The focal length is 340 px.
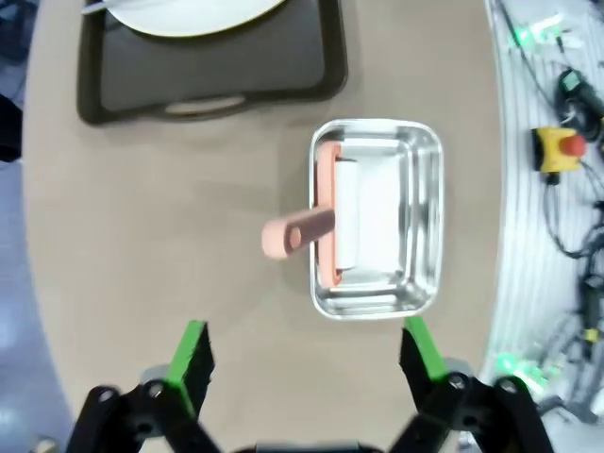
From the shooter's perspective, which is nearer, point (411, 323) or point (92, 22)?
point (411, 323)

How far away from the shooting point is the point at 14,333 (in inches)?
47.03

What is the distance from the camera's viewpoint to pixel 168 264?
35.3 centimetres

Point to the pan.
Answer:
[420, 217]

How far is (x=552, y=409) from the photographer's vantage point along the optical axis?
1.451ft

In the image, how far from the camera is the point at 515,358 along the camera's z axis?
0.576 metres

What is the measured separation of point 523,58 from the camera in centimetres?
49.2

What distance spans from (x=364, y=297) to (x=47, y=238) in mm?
381

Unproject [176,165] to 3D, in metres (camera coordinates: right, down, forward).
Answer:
(-0.131, -0.069, 0.339)

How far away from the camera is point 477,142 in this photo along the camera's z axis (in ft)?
1.178

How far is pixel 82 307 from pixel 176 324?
4.97 inches

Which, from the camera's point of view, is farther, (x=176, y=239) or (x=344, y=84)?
(x=176, y=239)

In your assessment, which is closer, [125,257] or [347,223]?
[347,223]

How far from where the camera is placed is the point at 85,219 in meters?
0.338

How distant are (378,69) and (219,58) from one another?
171 mm

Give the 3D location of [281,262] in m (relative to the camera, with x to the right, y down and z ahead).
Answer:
(-0.021, 0.033, 0.363)

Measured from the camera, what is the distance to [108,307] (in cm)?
35.5

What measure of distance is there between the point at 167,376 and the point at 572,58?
82.1cm
